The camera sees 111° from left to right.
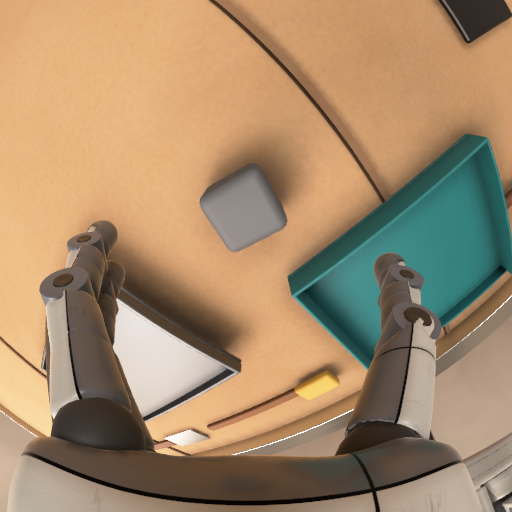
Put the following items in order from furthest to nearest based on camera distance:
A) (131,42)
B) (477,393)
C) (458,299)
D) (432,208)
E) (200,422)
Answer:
(477,393) > (200,422) > (458,299) > (432,208) > (131,42)

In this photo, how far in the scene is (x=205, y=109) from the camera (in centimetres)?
19.7

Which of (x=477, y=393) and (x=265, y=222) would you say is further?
(x=477, y=393)

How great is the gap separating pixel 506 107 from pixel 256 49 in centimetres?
30.2

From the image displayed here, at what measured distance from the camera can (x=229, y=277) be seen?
274mm

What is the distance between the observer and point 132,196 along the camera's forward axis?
230mm

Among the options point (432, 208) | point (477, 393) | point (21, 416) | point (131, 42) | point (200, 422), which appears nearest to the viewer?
point (131, 42)

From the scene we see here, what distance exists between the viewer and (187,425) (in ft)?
1.429

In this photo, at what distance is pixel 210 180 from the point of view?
22.7cm

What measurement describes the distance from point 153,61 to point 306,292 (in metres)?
0.274

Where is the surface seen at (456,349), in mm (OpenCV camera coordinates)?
(319, 149, 317)

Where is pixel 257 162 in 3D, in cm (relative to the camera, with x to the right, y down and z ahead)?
(0.1, -8.1, 22.1)

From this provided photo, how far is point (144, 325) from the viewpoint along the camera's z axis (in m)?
0.265

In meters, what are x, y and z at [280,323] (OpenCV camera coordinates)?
(0.029, 0.080, 0.307)

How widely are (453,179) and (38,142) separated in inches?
17.53

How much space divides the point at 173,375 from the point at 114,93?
0.332 m

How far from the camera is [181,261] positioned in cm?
26.4

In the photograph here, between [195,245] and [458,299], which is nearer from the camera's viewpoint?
[195,245]

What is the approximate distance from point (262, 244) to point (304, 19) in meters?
0.217

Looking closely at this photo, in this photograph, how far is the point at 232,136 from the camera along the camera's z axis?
20.9 cm

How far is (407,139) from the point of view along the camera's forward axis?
0.684 ft

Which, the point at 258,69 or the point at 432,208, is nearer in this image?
the point at 258,69

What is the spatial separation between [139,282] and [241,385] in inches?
8.57
